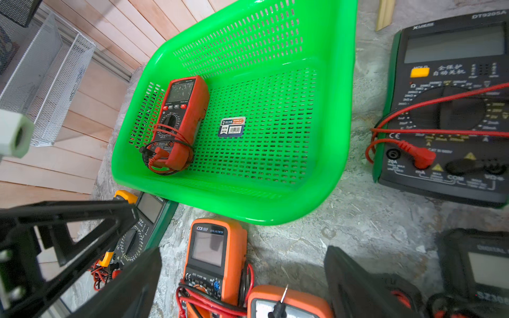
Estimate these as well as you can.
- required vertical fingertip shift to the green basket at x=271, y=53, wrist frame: Up: 10 centimetres
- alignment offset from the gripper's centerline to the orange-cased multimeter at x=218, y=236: Left: 3 centimetres, down: 9 centimetres
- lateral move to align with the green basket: Right: 4 centimetres
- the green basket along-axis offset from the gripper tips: 27 centimetres
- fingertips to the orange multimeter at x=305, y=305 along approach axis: 2 centimetres
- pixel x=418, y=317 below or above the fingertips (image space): Below
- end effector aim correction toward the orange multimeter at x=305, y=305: Right: 5 centimetres, down: 9 centimetres
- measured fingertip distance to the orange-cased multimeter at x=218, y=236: 13 centimetres
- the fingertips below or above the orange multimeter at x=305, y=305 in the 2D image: Above
